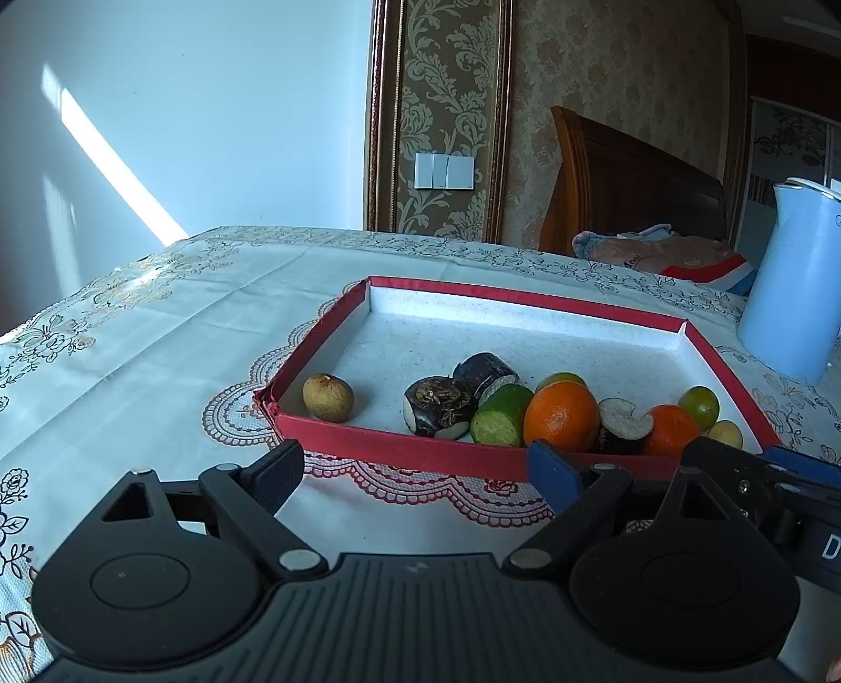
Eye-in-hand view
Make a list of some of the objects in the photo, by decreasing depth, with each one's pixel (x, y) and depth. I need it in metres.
1. folded blanket: [712, 264], 1.201 m
2. wooden headboard: [610, 181], 1.155 m
3. white light switch: [460, 169], 0.935 m
4. white light switch: [423, 179], 0.904 m
5. white light switch: [440, 162], 0.902 m
6. red and white tray: [385, 335], 0.327 m
7. dark purple vegetable piece: [483, 373], 0.232 m
8. brown round fruit: [328, 397], 0.218 m
9. dark purple vegetable piece: [443, 407], 0.215 m
10. green round fruit: [700, 402], 0.213 m
11. green round fruit: [725, 432], 0.192 m
12. orange fruit: [674, 428], 0.189 m
13. dark purple vegetable piece: [622, 432], 0.183 m
14. orange fruit: [565, 414], 0.175 m

